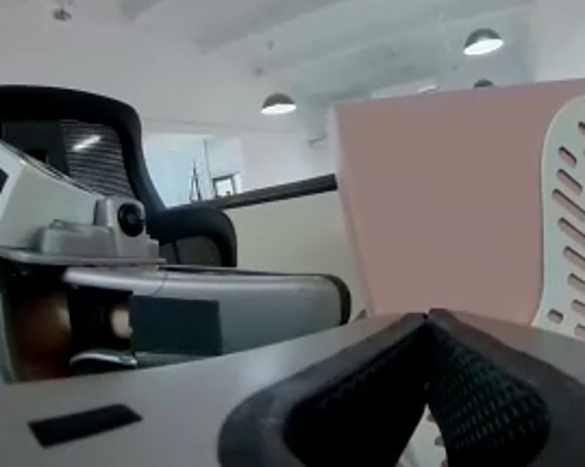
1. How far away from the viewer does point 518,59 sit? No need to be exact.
400 cm
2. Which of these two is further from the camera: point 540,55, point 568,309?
point 540,55
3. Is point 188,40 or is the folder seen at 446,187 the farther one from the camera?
point 188,40
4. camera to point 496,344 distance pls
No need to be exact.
8 cm
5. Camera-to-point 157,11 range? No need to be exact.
384 cm
